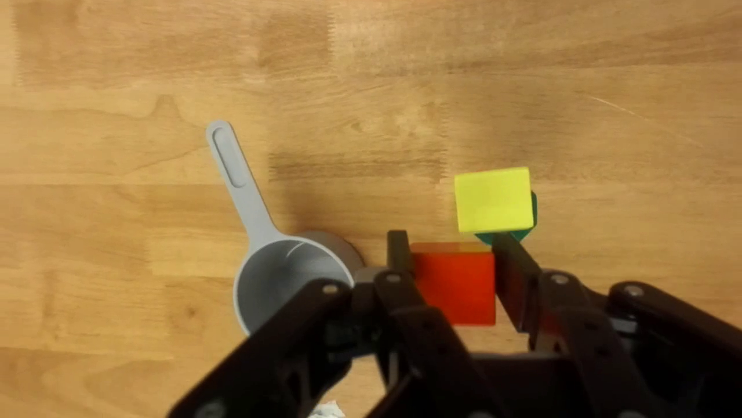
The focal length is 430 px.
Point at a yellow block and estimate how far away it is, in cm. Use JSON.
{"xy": [493, 201], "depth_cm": 19.8}
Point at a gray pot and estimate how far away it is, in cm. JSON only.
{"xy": [283, 267], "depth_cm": 32.1}
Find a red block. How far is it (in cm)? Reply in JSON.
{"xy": [458, 293], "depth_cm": 15.8}
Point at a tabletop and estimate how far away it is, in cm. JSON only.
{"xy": [359, 116], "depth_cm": 31.2}
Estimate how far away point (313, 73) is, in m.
0.314
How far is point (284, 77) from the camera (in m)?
0.318
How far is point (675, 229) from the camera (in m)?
0.284
